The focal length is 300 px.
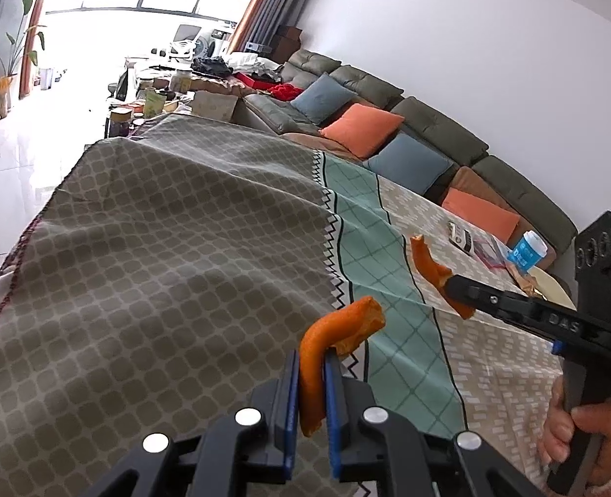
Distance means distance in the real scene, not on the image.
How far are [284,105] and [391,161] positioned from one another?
3.156ft

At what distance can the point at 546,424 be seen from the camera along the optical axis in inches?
5.92

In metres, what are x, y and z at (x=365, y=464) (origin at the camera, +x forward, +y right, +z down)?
(0.057, 0.014, 0.050)

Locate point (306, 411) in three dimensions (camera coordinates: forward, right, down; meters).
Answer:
(0.092, 0.000, 0.055)

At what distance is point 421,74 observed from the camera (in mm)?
1788

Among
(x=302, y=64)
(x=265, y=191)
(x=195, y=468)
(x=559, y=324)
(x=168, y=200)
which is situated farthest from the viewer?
(x=302, y=64)

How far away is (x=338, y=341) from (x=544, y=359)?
32.2 centimetres

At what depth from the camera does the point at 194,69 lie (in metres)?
2.106

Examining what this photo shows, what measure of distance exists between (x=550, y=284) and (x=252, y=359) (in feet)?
2.187

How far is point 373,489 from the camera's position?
0.351ft

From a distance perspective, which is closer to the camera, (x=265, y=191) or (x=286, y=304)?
(x=286, y=304)

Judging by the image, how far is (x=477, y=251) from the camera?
39.6 cm

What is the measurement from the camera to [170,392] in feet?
0.345

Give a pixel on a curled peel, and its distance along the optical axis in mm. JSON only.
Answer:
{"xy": [337, 331], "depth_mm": 109}

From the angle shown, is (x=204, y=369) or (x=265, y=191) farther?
(x=265, y=191)

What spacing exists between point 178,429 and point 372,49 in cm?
273.6

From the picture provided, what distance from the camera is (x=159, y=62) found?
2.359 metres

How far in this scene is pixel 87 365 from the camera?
9.3cm

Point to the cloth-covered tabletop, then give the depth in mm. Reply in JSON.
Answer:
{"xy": [166, 250], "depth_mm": 157}
